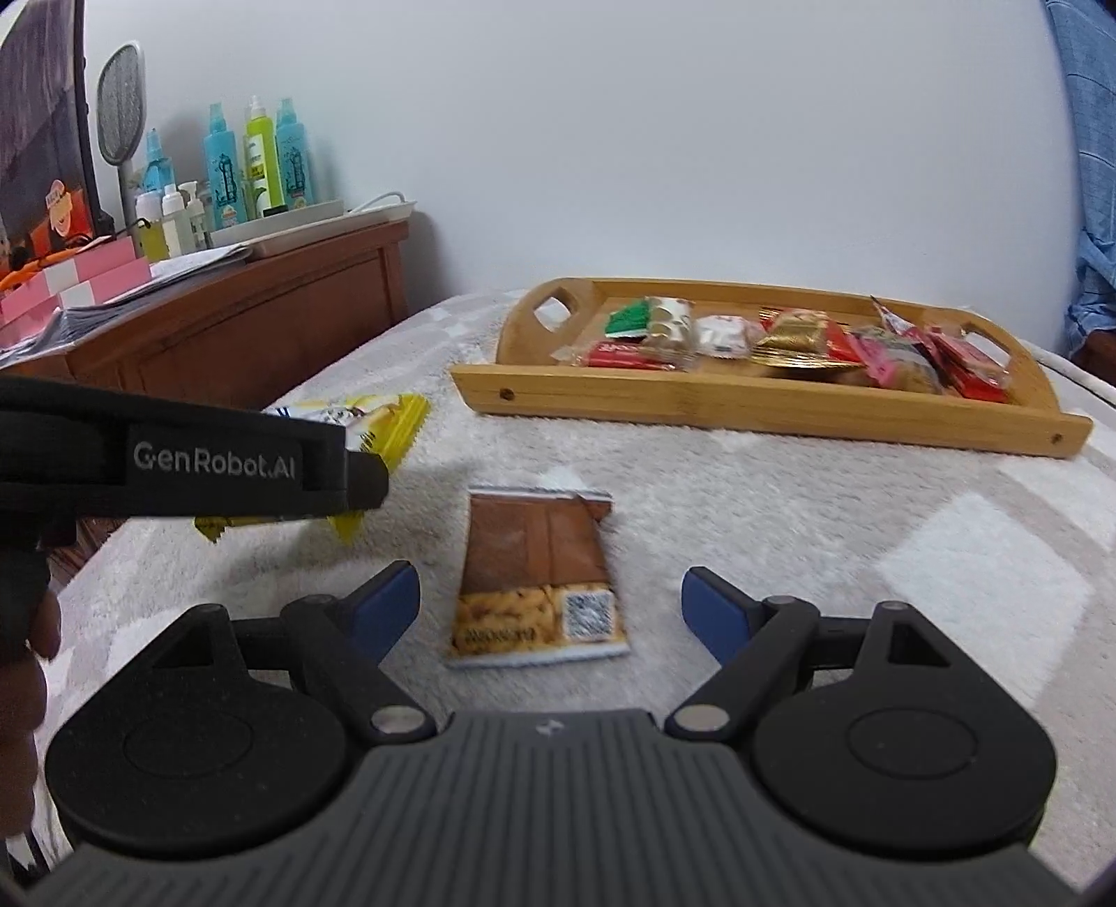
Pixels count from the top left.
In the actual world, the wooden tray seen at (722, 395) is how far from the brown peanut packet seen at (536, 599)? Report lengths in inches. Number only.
5.6

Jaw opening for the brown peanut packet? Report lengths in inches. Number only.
1.9

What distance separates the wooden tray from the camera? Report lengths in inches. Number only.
9.6

